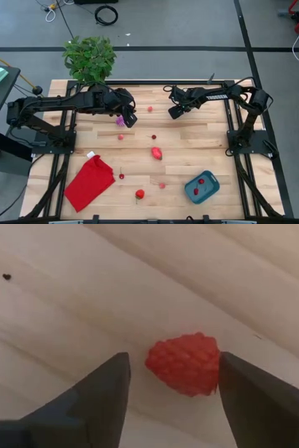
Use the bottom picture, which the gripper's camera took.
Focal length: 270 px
| the small red raspberry at column 182, row 363 width, estimated | 2.7 centimetres |
| distance from camera to the small red raspberry at column 182, row 363 | 9.7 centimetres |
